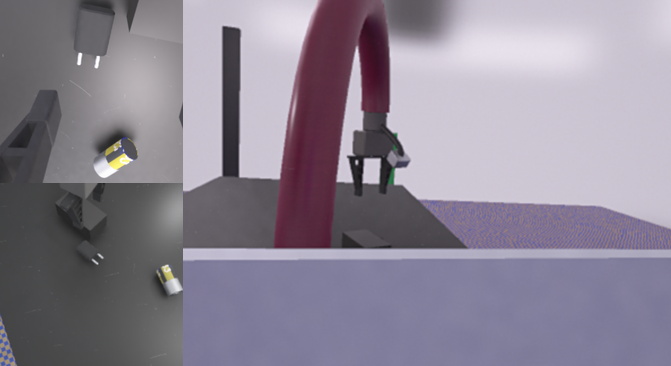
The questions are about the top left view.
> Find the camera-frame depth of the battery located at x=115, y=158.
11.4 inches
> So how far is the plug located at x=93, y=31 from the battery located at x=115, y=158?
7.1 inches
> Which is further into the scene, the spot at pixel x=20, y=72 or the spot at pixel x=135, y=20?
The spot at pixel x=20, y=72
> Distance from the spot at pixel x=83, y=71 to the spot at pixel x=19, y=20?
3.4 inches
